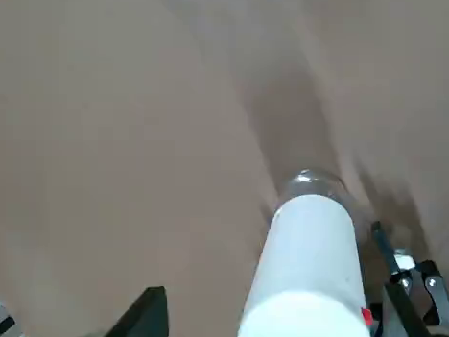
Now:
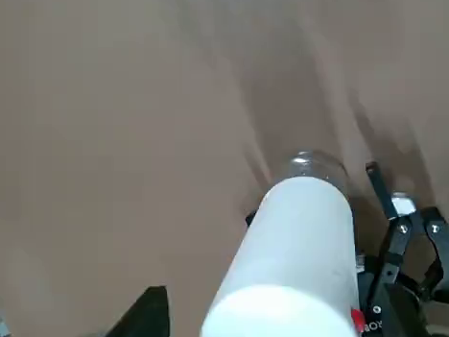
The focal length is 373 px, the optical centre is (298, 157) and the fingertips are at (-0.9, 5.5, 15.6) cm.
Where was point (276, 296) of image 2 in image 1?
[300, 299]
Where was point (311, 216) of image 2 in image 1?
[321, 231]
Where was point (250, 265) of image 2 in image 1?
[276, 275]
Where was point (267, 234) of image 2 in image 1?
[285, 246]
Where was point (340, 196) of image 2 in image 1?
[343, 211]
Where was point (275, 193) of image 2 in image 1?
[286, 209]
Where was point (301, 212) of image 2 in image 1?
[313, 227]
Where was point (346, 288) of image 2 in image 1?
[355, 291]
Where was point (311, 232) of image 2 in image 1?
[323, 245]
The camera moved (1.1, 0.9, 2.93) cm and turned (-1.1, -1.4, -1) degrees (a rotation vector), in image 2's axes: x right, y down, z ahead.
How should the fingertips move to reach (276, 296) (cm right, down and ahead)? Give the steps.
Match in image 1: (300, 299)
Lens distortion: small
Corrected for the turn = (300, 299) rotated by (1.1, 1.4, 1) degrees = (307, 291)
Shift in x = 307 - 276 = 31 px
Pixels from centre = 307 - 298 = 9 px
Depth = (focal length * move right - pixels from centre * move ahead) / shift = (373 * 1.1 - 9 * 2.93) / 31 = (410.3 - 26.37) / 31 = 383.93 / 31 = 12.4 cm
Right of the camera = (x - centre x) * depth / focal length = (276 - 298) * 12.4 / 373 = -0.7 cm
Down from the camera = (y - centre y) * depth / focal length = (296 - 157) * 12.4 / 373 = 4.6 cm
Offset = (right, down, depth) - fingertips = (-0.7, 4.6, 12.4) - (-0.9, 5.5, 15.6) = (0.2, -0.9, -3.2) cm
Between the fingers? maybe
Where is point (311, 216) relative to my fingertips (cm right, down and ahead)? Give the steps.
Match in image 1: (321, 231)
Lens distortion: small
Corrected for the turn = (321, 231) rotated by (1.1, 1.4, 1) degrees = (329, 224)
Shift in x = 329 - 311 = 18 px
Pixels from centre = 329 - 298 = 31 px
Depth = (focal length * move right - pixels from centre * move ahead) / shift = (373 * 1.1 - 31 * 2.93) / 18 = (410.3 - 90.83) / 18 = 319.47 / 18 = 17.7 cm
Right of the camera = (x - centre x) * depth / focal length = (311 - 298) * 17.7 / 373 = 0.6 cm
Down from the camera = (y - centre y) * depth / focal length = (216 - 157) * 17.7 / 373 = 2.8 cm
Offset = (right, down, depth) - fingertips = (0.6, 2.8, 17.7) - (-0.9, 5.5, 15.6) = (1.5, -2.7, 2.1) cm
Between the fingers? no
